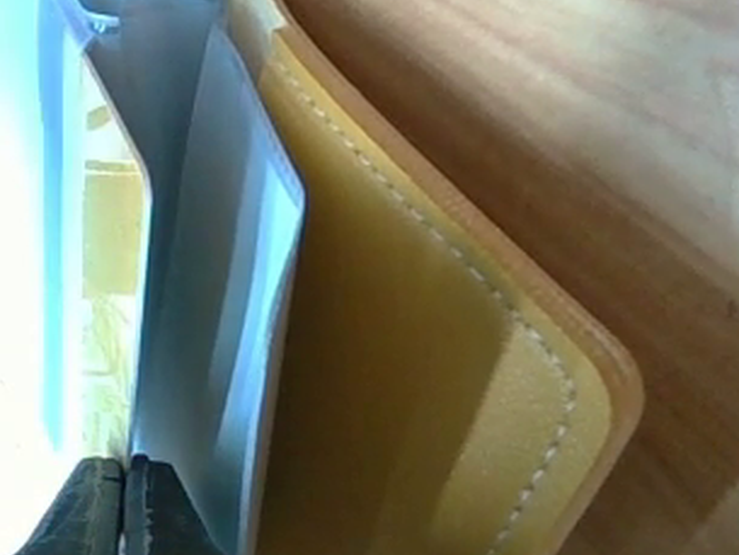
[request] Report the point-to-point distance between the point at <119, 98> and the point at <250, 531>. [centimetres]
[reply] 5.5 cm
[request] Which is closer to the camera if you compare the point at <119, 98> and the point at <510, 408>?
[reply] the point at <510, 408>
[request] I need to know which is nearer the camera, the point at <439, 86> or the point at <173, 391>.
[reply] the point at <439, 86>
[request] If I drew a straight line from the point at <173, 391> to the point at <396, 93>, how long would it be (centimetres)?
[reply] 4.7 cm
